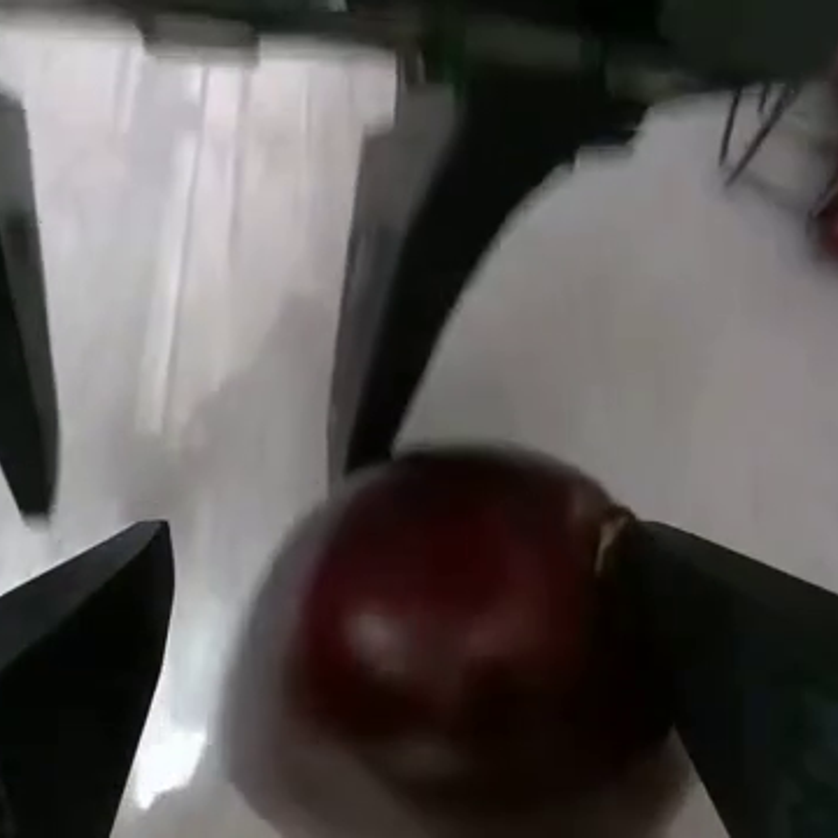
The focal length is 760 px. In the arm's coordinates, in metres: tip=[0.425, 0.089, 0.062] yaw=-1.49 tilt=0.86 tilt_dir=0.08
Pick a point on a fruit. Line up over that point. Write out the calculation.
Fruit: at (459, 629)
Spot straight below the gripper: (395, 557)
Gap right in the image ≈ 0.006 m
Gap up in the image ≈ -0.014 m
Image right, in the arm's axes = (cos(yaw), sin(yaw)) = (cos(-1.49), sin(-1.49)) = (0.081, -0.997)
Image up, in the arm's axes = (-sin(yaw), cos(yaw)) = (0.997, 0.081)
Move = gap right × image right + gap up × image up = 0.006 × (0.081, -0.997) + (-0.014) × (0.997, 0.081) = (-0.013, -0.007) m
New position = tip + move = (0.425, 0.089) + (-0.013, -0.007) = (0.412, 0.082) m
Distance to move = √((-0.013)² + (-0.007)²) = 0.015 m
Lined up already (within 0.02 m)? 0.015 < 0.02, so yes
